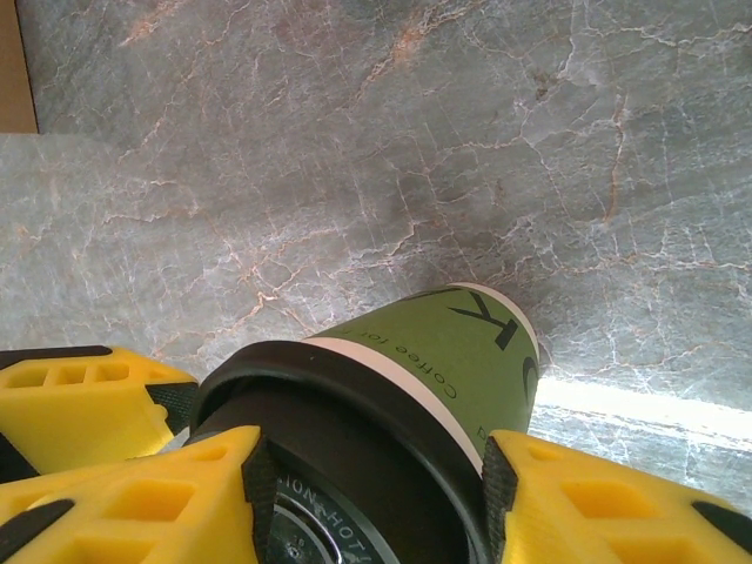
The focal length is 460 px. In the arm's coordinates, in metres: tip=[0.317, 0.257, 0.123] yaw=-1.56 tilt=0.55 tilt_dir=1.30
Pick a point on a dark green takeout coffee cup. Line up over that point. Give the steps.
Dark green takeout coffee cup: pixel (470, 341)
Where the gripper would land: (382, 450)
Gap right in the image ≈ -0.001 m
Gap up in the image ≈ 0.001 m
Image right, in the arm's axes = (cos(yaw), sin(yaw)) = (cos(-1.56), sin(-1.56)) = (0.011, -1.000)
Image up, in the arm's axes = (-sin(yaw), cos(yaw)) = (1.000, 0.011)
Move = gap right * image right + gap up * image up = -0.001 * (0.011, -1.000) + 0.001 * (1.000, 0.011) = (0.001, 0.001) m
New position = tip + move = (0.317, 0.257) + (0.001, 0.001) = (0.318, 0.258) m
Distance to move = sqrt(0.001^2 + 0.001^2) = 0.001 m
Lined up already (within 0.02 m)? 0.001 < 0.02, so yes
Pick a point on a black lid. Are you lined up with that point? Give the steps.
Black lid: pixel (329, 400)
Where the gripper would land: (382, 450)
Gap right in the image ≈ -0.014 m
Gap up in the image ≈ 0.006 m
Image right, in the arm's axes = (cos(yaw), sin(yaw)) = (cos(-1.56), sin(-1.56)) = (0.011, -1.000)
Image up, in the arm's axes = (-sin(yaw), cos(yaw)) = (1.000, 0.011)
Move = gap right * image right + gap up * image up = -0.014 * (0.011, -1.000) + 0.006 * (1.000, 0.011) = (0.006, 0.014) m
New position = tip + move = (0.317, 0.257) + (0.006, 0.014) = (0.323, 0.271) m
Distance to move = sqrt(0.006^2 + 0.014^2) = 0.015 m
Lined up (within 0.02 m)? 0.015 < 0.02, so yes
